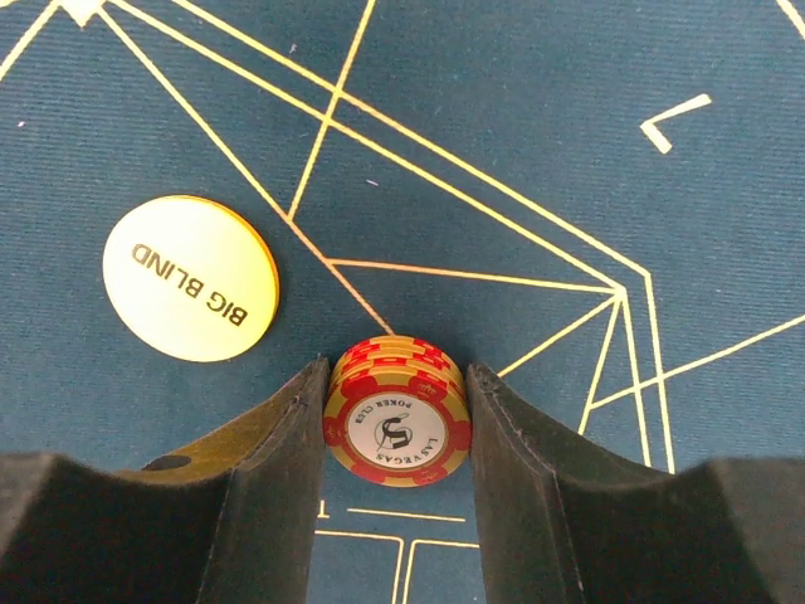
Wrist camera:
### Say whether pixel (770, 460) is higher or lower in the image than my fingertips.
lower

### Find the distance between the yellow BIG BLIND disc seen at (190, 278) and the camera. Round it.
roughly 13 centimetres

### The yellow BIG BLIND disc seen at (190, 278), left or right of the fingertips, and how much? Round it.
left by 6 centimetres

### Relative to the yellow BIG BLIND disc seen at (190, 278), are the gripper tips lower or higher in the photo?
lower

